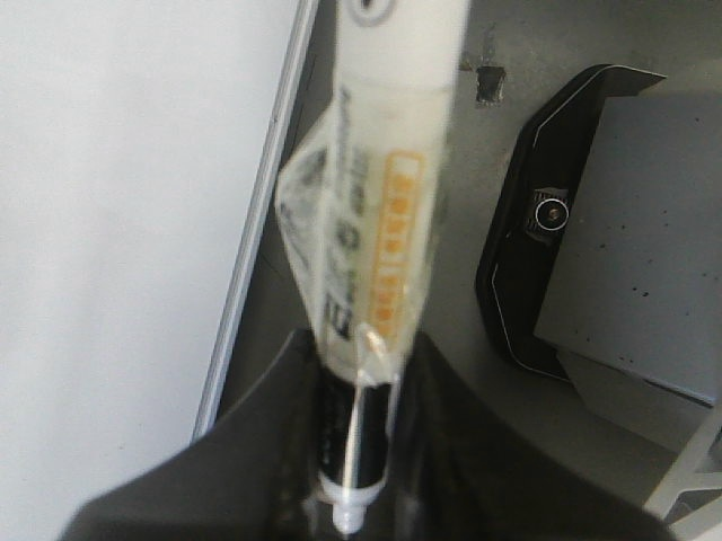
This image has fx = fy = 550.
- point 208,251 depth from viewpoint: 393 millimetres
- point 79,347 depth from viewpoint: 338 millimetres
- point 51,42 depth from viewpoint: 283 millimetres
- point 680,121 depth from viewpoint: 645 millimetres
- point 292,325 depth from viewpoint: 1114 millimetres
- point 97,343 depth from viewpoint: 346 millimetres
